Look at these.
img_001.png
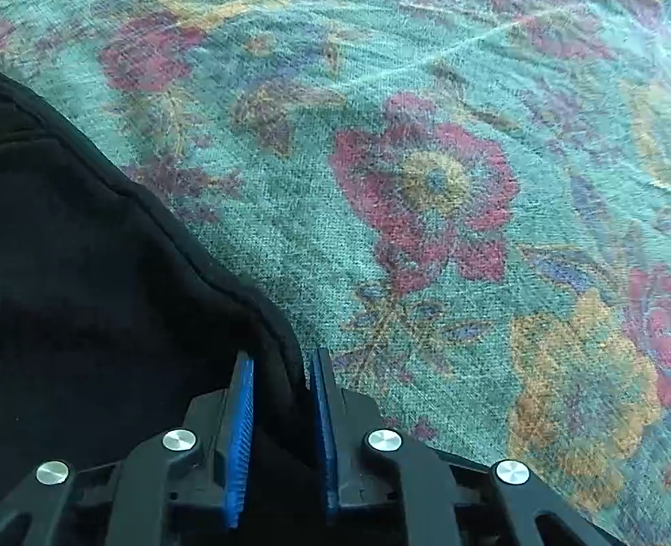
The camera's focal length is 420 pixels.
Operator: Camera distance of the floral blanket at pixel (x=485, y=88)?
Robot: 15.3 cm
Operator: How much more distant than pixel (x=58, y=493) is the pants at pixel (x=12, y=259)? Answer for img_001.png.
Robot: 6.9 cm
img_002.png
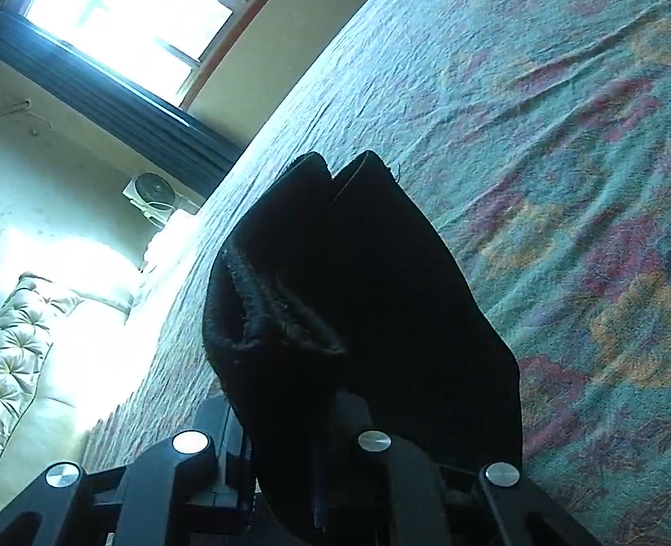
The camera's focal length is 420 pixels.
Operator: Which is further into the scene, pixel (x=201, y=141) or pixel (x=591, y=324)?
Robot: pixel (x=201, y=141)
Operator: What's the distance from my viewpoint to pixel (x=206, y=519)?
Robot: 6.7 cm
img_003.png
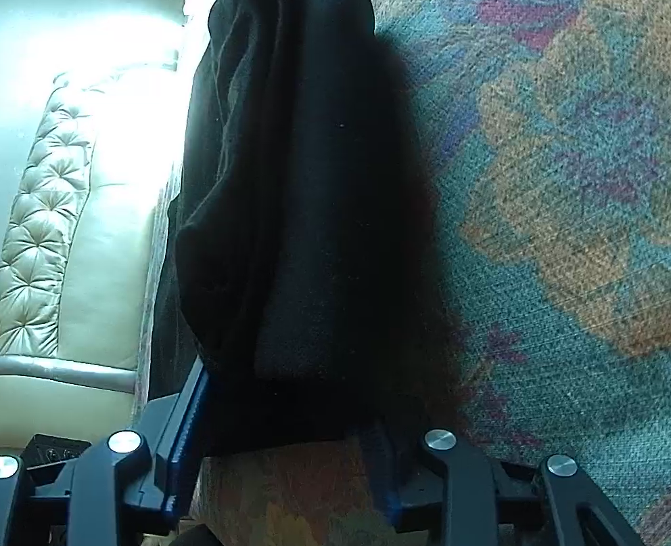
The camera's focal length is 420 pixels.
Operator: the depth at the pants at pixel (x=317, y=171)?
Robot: 10.2 cm
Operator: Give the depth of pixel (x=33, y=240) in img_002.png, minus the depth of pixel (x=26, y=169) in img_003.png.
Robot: 73.7 cm
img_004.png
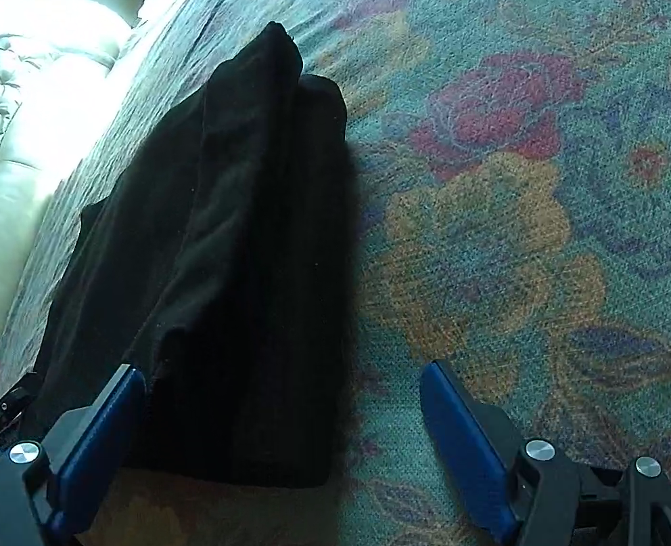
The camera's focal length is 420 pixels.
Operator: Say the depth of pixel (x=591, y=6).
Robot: 9.8 cm
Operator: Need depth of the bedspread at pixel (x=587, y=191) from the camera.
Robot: 9.2 cm
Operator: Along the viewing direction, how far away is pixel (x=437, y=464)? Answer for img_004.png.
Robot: 9.5 cm
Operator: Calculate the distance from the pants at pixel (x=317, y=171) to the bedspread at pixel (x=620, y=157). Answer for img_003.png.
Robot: 7.2 cm
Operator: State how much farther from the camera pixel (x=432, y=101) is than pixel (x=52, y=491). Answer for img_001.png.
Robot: 9.4 cm
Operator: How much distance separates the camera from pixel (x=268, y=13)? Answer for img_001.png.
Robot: 16.3 cm
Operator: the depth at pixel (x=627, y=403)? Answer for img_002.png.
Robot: 19.1 cm
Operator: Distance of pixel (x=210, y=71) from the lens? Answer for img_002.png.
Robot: 282.2 cm
